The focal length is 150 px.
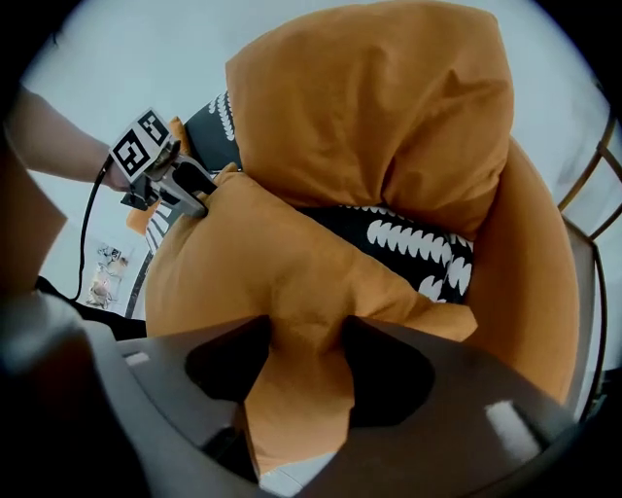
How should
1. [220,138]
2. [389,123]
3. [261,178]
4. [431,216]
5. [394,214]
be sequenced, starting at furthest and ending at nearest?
[220,138], [261,178], [394,214], [431,216], [389,123]

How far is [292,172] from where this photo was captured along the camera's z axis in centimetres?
23.8

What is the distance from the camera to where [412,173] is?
0.155 meters

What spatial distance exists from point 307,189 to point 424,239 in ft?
0.693

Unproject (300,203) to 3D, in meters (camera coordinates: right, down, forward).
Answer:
(-0.018, -0.091, 0.289)

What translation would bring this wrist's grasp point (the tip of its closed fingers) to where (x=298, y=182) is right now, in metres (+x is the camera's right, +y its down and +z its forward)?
(-0.012, -0.172, 0.141)

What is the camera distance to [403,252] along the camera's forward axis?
0.200 metres

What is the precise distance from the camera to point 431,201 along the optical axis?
162 millimetres

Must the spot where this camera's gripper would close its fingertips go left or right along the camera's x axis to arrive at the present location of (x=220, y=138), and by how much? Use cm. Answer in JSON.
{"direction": "left", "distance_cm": 33.7}

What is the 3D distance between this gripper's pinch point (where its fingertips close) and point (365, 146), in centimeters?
21.6

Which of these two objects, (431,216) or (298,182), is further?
(298,182)

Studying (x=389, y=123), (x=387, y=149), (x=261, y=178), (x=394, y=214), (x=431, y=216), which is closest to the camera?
(x=389, y=123)

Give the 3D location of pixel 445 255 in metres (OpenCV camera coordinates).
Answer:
(0.198, 0.009, 0.169)

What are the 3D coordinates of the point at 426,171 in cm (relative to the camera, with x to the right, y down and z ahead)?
(14.5, -9.6, 14.1)

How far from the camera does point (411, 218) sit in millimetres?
210

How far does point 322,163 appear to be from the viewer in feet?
0.693

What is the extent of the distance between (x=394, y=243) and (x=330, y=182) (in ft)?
0.466

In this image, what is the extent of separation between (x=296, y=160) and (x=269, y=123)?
0.254 ft

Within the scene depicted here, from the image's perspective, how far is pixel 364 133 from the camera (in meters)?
0.153

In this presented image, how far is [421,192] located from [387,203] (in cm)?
6.9

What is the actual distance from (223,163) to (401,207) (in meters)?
0.697

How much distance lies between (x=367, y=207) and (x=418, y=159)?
4.77 inches

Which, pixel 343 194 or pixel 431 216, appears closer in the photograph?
pixel 431 216

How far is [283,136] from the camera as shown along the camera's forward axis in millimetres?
198

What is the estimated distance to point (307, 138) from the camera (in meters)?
0.188

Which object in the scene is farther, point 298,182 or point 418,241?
point 298,182
